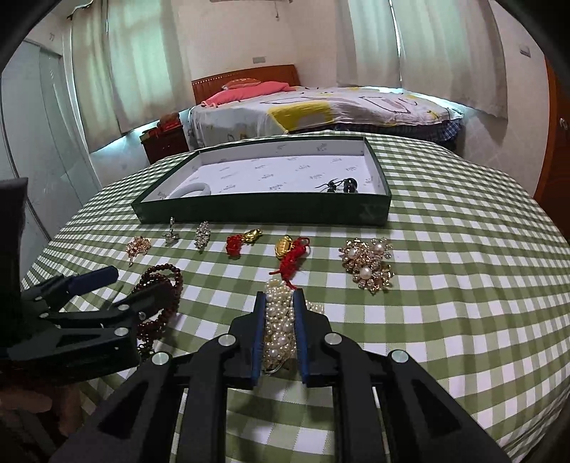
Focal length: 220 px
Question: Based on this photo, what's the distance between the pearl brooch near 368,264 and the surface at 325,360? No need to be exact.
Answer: 102 mm

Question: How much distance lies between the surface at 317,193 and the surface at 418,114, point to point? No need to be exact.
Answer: 1096 mm

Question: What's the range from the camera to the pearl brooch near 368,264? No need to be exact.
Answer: 151 mm

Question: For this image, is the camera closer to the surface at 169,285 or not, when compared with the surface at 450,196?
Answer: yes

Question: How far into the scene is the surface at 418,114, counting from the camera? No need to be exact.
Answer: 792 mm

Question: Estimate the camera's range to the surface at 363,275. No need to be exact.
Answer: 148 mm

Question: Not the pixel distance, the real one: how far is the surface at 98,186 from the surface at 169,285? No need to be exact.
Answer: 2764 mm

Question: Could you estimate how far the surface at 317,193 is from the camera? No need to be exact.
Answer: 188 mm

